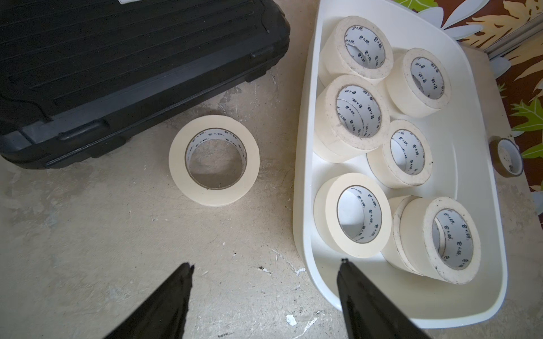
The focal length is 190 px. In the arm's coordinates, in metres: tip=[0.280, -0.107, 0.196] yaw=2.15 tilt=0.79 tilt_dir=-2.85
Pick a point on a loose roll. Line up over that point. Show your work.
Loose roll: pixel (179, 164)
Where the gripper would land: (233, 242)
Gap right in the picture ≈ -0.075 m
Gap up in the picture ≈ 0.090 m
Picture right, in the arm's axes = (cos(yaw), sin(yaw)) = (cos(2.15), sin(2.15)) = (-0.547, 0.837)
Picture up, in the arm's axes = (-sin(yaw), cos(yaw)) = (-0.837, -0.547)
Move = gap right · picture right + gap up · picture up = -0.075 · (-0.547, 0.837) + 0.090 · (-0.837, -0.547) = (-0.034, -0.112) m
New position = tip + move = (0.280, -0.107) + (-0.034, -0.112) = (0.246, -0.219) m
Distance to move = √((-0.034)² + (-0.112)²) = 0.117 m
Already lined up (within 0.02 m)? 0.117 ≥ 0.02, so no
